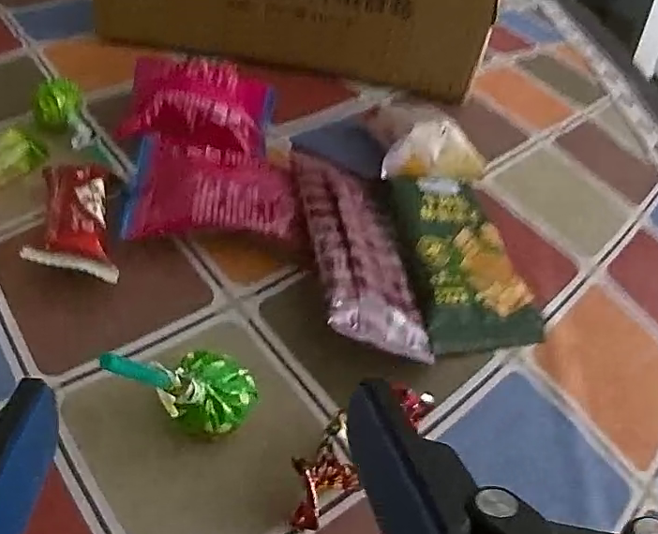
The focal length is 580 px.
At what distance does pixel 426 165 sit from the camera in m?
0.253

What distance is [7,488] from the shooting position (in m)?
0.077

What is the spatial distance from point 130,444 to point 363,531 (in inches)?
2.82

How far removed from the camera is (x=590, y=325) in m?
0.230

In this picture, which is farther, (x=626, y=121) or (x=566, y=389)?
(x=626, y=121)

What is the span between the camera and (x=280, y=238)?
0.687 ft

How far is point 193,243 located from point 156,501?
0.103 metres

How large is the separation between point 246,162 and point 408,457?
0.161 m

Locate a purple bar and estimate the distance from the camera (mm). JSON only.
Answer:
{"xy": [357, 259], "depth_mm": 201}

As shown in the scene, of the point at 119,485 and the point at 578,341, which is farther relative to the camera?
the point at 578,341

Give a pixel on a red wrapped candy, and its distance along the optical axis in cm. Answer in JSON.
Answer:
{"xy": [324, 468], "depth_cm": 15.1}

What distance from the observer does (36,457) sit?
0.300 feet

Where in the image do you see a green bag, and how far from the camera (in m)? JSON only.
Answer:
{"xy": [462, 262], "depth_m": 0.222}

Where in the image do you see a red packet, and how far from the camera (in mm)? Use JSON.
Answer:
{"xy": [78, 218], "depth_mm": 189}

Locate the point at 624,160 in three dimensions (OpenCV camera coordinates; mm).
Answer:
(197, -64, 340)

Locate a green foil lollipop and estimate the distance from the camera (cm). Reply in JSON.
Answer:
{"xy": [208, 393], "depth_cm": 14.9}

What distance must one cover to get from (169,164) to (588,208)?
0.711ft

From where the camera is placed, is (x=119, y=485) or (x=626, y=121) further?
(x=626, y=121)

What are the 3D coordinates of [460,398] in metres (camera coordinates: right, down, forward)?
(0.046, 0.045, 0.193)

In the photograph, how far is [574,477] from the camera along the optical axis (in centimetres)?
17.7

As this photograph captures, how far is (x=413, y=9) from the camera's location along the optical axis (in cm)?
29.2

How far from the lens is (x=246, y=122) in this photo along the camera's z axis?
0.832 feet
